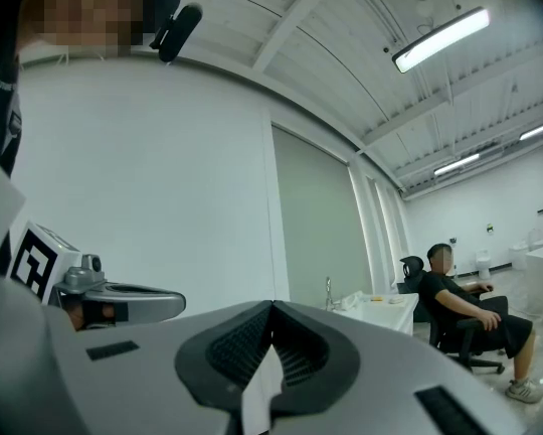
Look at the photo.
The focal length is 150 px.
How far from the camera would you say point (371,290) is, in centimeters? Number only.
161.1
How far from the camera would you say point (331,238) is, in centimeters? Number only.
142.3
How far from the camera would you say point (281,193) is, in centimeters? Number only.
123.5
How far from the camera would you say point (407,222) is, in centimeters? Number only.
335.7
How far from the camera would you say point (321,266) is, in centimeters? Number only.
123.5
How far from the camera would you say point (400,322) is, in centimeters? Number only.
51.3
